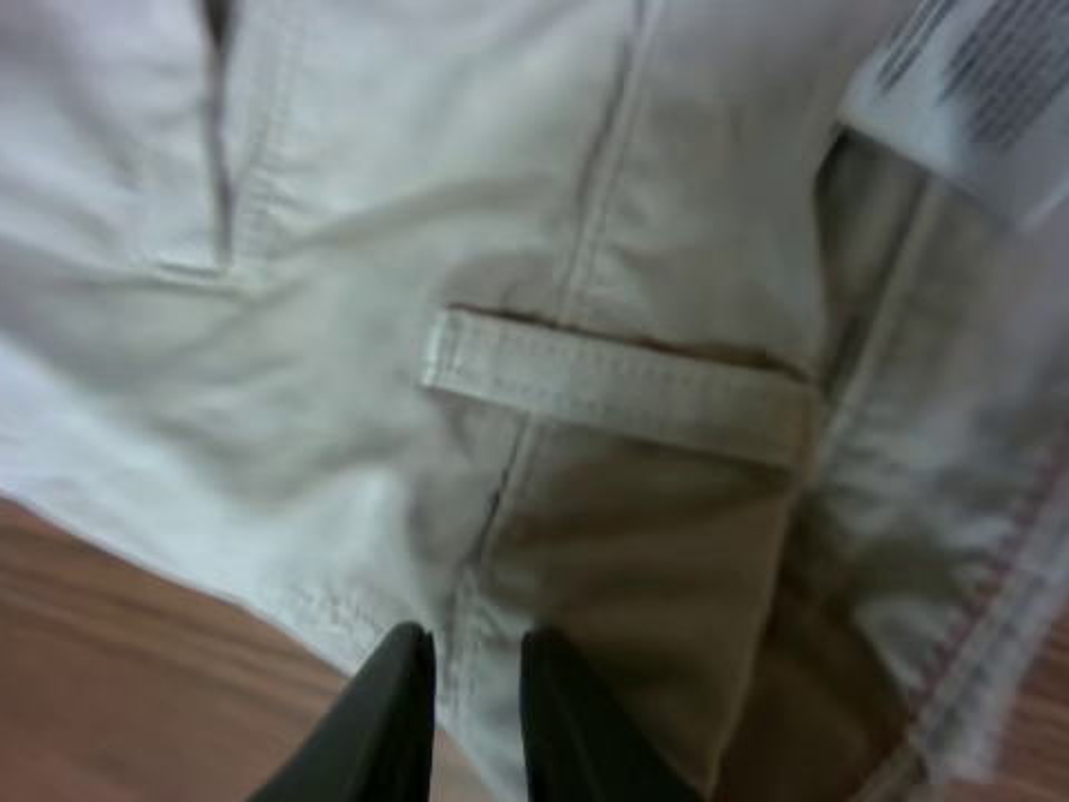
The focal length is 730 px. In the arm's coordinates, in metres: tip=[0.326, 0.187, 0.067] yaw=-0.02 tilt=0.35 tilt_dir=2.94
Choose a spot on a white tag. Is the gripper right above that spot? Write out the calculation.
White tag: at (1007, 85)
Spot straight below the gripper: (585, 451)
Offset right in the image ≈ 0.064 m
Offset up in the image ≈ 0.073 m
Image right, in the arm's axes = (cos(yaw), sin(yaw)) = (cos(-0.02), sin(-0.02)) = (1.000, -0.020)
Image up, in the arm's axes = (-sin(yaw), cos(yaw)) = (0.020, 1.000)
Move = offset right · image right + offset up · image up = 0.064 · (1.000, -0.020) + 0.073 · (0.020, 1.000) = (0.065, 0.072) m
Target = tip + move = (0.326, 0.187) + (0.065, 0.072) = (0.391, 0.259) m
Length of the move = √(0.065² + 0.072²) = 0.097 m
Lined up (within 0.02 m)? 0.097 ≥ 0.02, so no
